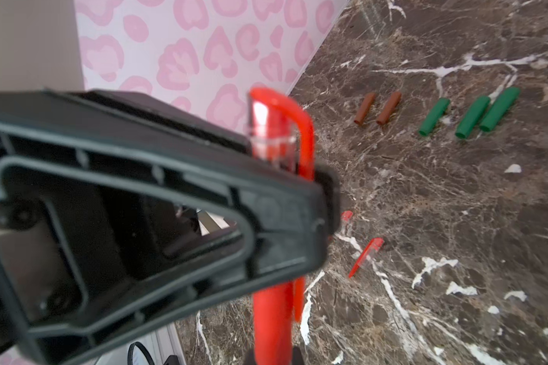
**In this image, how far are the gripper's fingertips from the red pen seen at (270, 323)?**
Around 0.029m, I'd say.

